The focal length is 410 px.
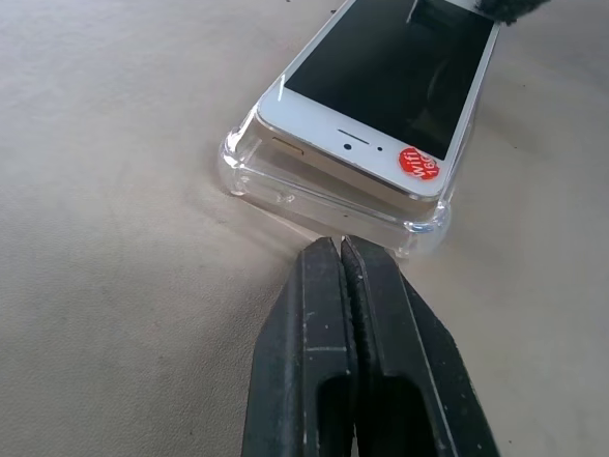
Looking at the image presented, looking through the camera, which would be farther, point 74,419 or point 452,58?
point 452,58

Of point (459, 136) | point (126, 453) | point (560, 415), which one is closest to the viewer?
point (126, 453)

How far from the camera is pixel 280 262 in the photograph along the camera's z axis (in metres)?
0.104

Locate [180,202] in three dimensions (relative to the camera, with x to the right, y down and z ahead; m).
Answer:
(-0.033, -0.007, 0.108)

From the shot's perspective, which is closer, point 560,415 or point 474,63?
point 560,415

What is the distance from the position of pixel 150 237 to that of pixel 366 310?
0.060 meters

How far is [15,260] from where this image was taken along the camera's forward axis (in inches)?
3.56

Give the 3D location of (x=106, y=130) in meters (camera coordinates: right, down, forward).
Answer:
(-0.056, -0.028, 0.115)

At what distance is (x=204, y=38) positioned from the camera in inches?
5.81

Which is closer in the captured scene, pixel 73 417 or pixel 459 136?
pixel 73 417

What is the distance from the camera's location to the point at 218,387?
83 mm

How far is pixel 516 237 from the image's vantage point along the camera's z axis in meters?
0.124

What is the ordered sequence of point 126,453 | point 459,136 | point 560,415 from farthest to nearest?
point 459,136 → point 560,415 → point 126,453

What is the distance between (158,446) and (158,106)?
0.311 feet

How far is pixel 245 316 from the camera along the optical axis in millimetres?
93

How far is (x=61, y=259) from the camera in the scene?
93 mm

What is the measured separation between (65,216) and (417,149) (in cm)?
9.4

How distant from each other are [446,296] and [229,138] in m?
0.074

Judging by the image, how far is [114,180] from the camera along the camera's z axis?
10.7cm

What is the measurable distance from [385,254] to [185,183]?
5.8 centimetres

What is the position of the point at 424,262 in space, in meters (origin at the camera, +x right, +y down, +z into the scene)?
(0.033, 0.010, 0.113)

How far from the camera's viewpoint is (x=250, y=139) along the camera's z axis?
0.113 m

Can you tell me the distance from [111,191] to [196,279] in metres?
0.034
